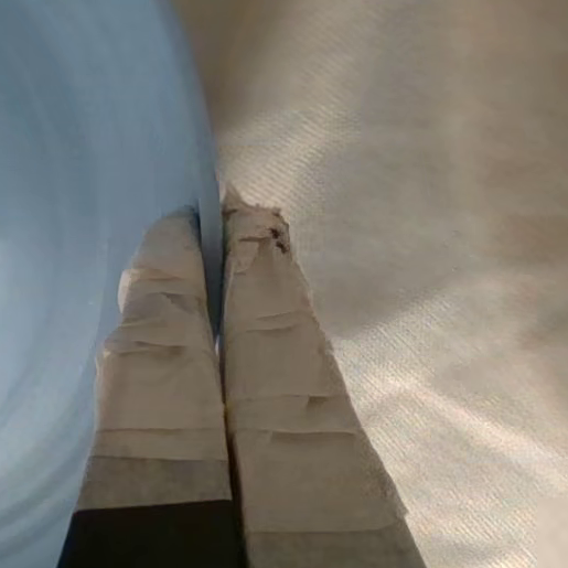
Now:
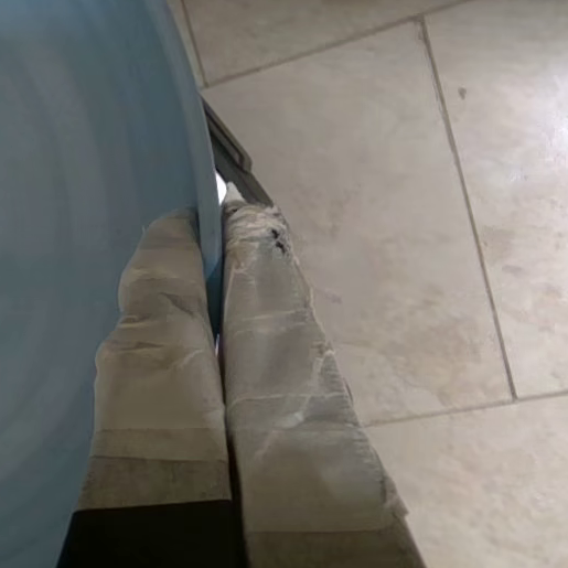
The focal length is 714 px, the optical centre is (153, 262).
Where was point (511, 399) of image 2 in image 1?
out of view
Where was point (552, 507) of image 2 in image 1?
out of view
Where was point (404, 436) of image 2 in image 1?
out of view
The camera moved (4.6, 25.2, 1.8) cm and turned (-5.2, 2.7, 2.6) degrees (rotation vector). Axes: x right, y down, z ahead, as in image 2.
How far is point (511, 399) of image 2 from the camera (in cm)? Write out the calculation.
Same point in image 1: out of view, so can't triangulate
Depth by eye ≈ 59.8 cm
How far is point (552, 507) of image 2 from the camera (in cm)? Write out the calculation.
Same point in image 1: out of view, so can't triangulate
Depth by eye ≈ 60.3 cm
